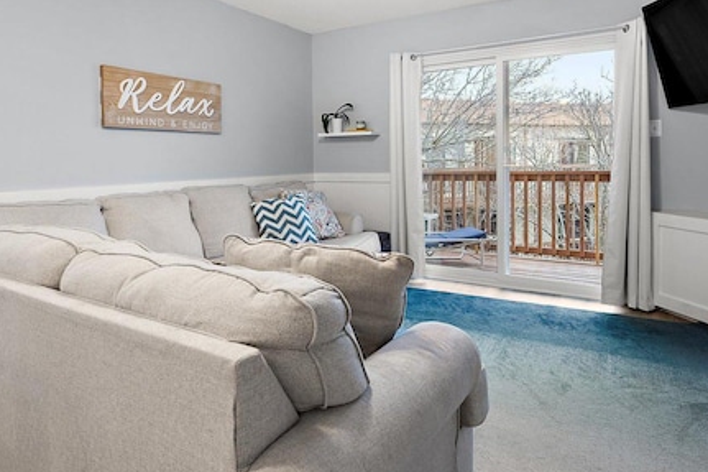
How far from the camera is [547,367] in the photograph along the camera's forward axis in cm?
274

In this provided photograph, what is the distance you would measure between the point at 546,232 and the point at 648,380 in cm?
260

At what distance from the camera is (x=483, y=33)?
4099mm

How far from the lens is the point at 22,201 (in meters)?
2.69

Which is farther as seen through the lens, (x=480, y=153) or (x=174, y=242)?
(x=480, y=153)

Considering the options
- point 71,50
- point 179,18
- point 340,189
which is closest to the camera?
point 71,50

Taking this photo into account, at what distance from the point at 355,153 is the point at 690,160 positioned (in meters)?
2.60

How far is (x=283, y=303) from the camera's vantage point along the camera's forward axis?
91 centimetres

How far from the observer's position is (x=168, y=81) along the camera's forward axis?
3448mm

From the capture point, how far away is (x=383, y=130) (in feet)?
15.3

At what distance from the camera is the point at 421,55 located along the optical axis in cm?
438

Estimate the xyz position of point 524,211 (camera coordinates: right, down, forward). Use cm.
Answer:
(162, -25, 502)

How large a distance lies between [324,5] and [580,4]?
1.90 meters

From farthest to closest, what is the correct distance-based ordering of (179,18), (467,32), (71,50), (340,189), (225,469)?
(340,189), (467,32), (179,18), (71,50), (225,469)

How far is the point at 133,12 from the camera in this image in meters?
3.20

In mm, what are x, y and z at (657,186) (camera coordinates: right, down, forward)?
(2098, -352, 3680)

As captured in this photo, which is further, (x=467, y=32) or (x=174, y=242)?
(x=467, y=32)

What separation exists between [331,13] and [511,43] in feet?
4.87

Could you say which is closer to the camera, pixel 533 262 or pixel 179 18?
pixel 179 18

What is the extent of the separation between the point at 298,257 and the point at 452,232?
342 cm

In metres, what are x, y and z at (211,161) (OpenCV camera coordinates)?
(-1.10, -0.57, 3.91)

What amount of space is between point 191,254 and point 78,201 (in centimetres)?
73

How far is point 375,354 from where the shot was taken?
1.28 m
